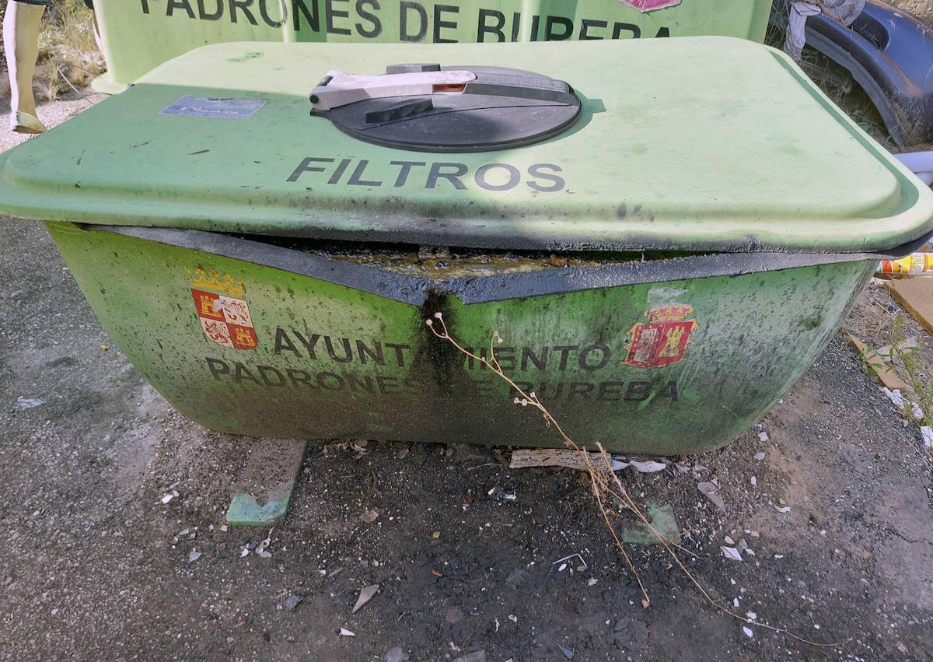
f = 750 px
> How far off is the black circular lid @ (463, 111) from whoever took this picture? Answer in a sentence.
The range from the camera to the black circular lid @ (463, 111) is 104.6 cm.
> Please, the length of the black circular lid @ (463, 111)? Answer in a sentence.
Based on the photo, the length of the black circular lid @ (463, 111) is estimated at 37.0 cm.
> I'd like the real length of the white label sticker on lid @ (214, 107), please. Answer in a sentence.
The estimated length of the white label sticker on lid @ (214, 107) is 15.3 cm.
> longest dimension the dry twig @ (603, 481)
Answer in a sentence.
Measured along its longest side, the dry twig @ (603, 481) is about 87.2 cm.
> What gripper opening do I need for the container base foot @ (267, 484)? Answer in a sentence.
A grasp on the container base foot @ (267, 484) requires a jaw opening of about 9.3 cm.
